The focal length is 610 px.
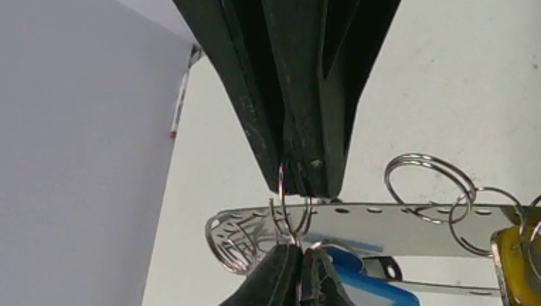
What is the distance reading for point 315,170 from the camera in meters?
0.16

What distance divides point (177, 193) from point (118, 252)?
0.391 feet

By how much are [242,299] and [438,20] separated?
0.47m

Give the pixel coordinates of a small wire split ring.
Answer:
[279,218]

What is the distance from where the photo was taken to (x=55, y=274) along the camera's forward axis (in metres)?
0.80

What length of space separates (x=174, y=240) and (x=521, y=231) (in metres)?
0.69

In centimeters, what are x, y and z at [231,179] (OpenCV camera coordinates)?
(-4.4, 3.2, 73.6)

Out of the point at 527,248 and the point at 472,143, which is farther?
the point at 472,143

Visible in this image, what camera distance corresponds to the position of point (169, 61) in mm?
1045

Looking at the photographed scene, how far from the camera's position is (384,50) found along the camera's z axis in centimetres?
58.1

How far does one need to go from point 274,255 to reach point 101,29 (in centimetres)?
91.3

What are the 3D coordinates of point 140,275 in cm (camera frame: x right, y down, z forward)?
(-18.0, 17.3, 87.1)

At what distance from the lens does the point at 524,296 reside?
5.61 inches

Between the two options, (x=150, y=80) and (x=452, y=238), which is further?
(x=150, y=80)

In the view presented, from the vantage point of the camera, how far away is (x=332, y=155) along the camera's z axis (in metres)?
0.16

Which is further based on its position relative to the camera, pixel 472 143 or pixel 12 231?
pixel 12 231

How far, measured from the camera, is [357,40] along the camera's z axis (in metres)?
0.17

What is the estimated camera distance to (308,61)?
0.14 metres
